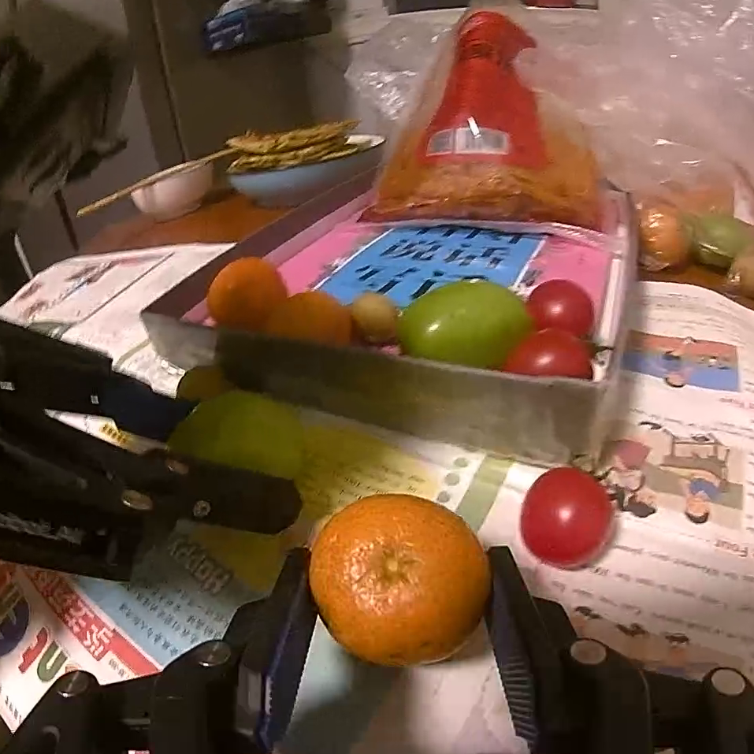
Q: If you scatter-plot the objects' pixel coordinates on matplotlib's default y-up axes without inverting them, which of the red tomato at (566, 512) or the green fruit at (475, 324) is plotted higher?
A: The red tomato
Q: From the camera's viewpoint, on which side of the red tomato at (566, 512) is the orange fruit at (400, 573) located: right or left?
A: Left
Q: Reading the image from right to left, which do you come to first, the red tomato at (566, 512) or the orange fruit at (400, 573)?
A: The red tomato
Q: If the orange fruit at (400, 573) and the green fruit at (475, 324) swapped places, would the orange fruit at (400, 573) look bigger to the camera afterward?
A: No
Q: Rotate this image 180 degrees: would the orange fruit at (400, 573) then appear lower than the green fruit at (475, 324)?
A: No
